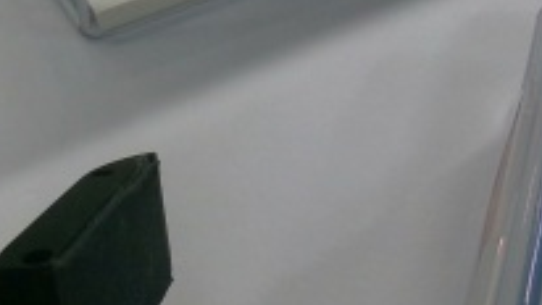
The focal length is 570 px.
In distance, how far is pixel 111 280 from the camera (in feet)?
0.280

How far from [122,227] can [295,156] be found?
0.124 m

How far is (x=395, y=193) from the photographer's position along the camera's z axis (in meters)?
0.201

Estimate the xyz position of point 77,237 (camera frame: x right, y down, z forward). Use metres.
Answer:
(-0.026, 0.012, 0.079)

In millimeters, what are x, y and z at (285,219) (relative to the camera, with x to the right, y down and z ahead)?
(5, 23, 193)

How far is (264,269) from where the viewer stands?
0.181 m

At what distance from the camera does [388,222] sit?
0.636 ft

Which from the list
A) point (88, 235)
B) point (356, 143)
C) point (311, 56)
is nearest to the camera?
point (88, 235)

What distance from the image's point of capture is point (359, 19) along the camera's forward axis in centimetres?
25.7

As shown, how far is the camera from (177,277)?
17.9 cm

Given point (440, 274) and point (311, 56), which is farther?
point (311, 56)

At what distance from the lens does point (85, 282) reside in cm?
7.8

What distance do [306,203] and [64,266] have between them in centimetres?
13.0

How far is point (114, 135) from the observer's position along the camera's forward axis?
0.700 feet

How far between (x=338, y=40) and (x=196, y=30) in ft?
0.196

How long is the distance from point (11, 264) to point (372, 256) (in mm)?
132

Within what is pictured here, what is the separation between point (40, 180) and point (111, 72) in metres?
0.054

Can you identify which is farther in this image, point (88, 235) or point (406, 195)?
point (406, 195)

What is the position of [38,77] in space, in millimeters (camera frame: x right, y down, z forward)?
(-87, -28, 229)

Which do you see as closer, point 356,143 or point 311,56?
point 356,143

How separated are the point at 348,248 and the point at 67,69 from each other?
130mm

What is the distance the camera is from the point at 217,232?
0.189 m

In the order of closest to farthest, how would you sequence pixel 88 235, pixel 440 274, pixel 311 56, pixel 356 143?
pixel 88 235
pixel 440 274
pixel 356 143
pixel 311 56
